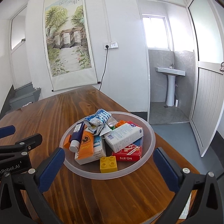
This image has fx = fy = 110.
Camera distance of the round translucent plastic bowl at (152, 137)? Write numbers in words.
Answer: Twenty-one centimetres.
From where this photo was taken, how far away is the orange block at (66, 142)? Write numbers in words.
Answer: Twenty-two centimetres.
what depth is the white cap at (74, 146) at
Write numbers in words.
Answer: Twenty centimetres.
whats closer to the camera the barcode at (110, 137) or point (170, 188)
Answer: Point (170, 188).
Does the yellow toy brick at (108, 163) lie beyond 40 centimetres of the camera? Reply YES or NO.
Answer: NO.
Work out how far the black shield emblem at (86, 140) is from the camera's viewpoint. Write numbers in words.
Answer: Twenty-one centimetres.
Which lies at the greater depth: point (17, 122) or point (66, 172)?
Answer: Point (17, 122).
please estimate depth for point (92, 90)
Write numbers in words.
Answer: Seventy-eight centimetres.
